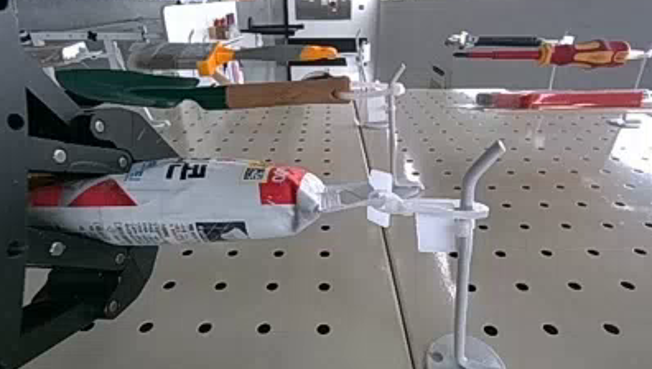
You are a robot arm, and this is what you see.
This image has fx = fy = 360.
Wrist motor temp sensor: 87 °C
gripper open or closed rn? Closed around an item
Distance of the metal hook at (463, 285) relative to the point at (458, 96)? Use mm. ~519 mm.
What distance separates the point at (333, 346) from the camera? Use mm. ~166 mm.
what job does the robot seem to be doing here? Handling a packaged item at a pegboard hook
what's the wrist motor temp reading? The wrist motor temp reads 87 °C.
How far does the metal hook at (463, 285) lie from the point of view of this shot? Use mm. ~129 mm.
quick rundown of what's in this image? A dark gripper is around a white and red printed packet at a metal hook on a perforated board, with several hand tools hanging nearby.
